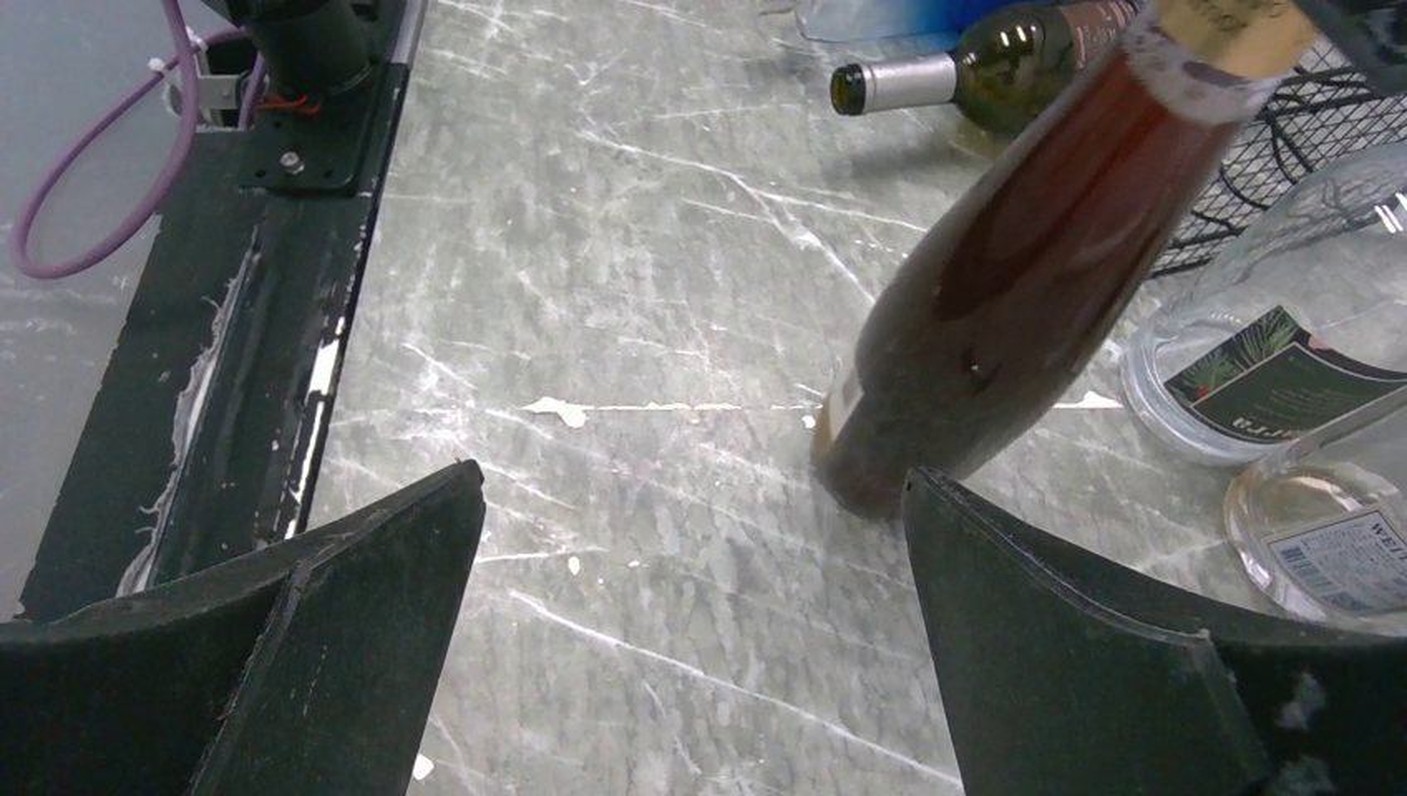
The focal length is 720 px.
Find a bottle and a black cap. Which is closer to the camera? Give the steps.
Bottle: at (1004, 299), depth ≈ 20.5 cm
Black cap: at (847, 82), depth ≈ 41.2 cm
Depths: 20.5 < 41.2
Closer to the camera: bottle
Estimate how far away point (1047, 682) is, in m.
0.084
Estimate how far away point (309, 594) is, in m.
0.088
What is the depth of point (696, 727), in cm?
32.2
